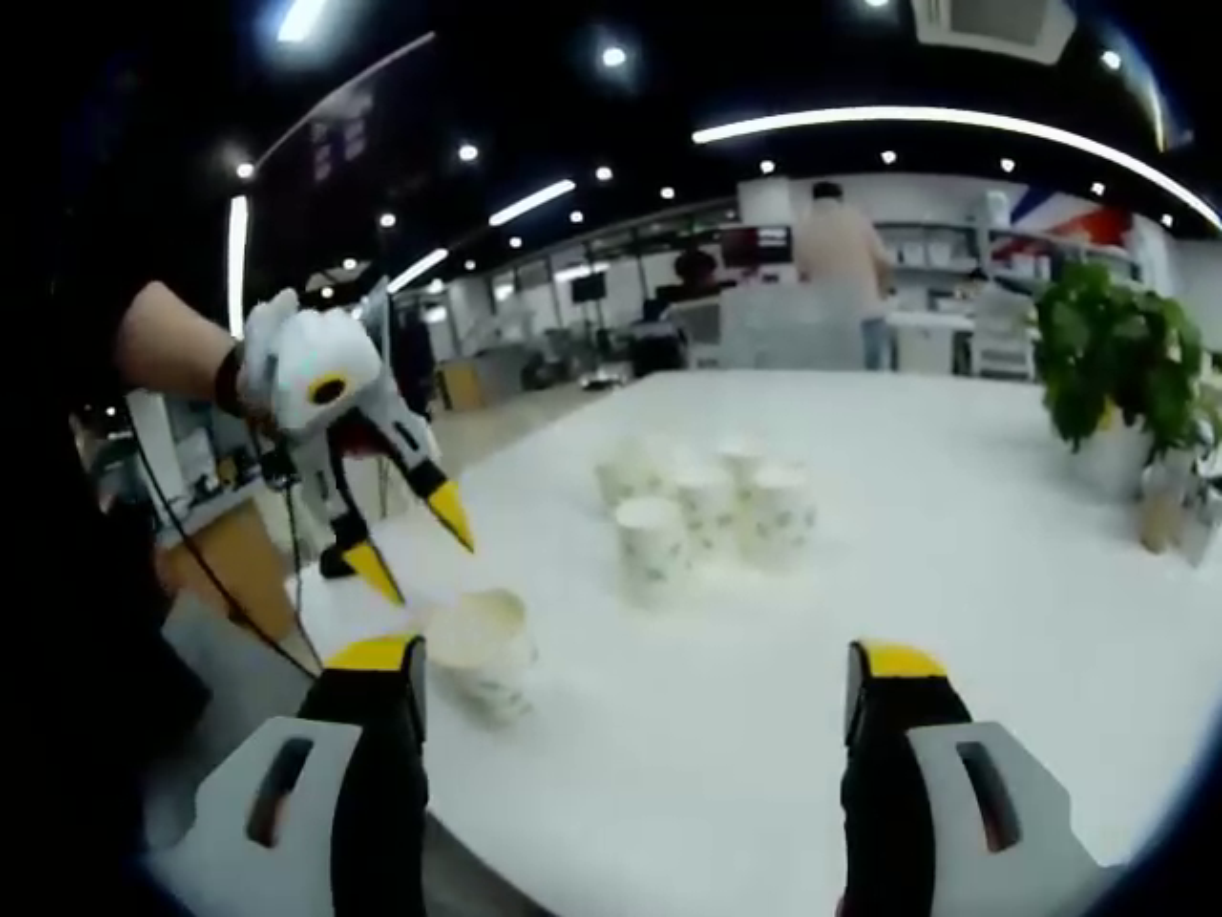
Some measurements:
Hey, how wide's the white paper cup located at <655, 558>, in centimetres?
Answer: 5.5 cm.
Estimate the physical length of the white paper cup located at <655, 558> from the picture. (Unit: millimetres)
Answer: 90 mm.
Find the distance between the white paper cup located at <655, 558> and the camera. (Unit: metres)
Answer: 0.310 m.
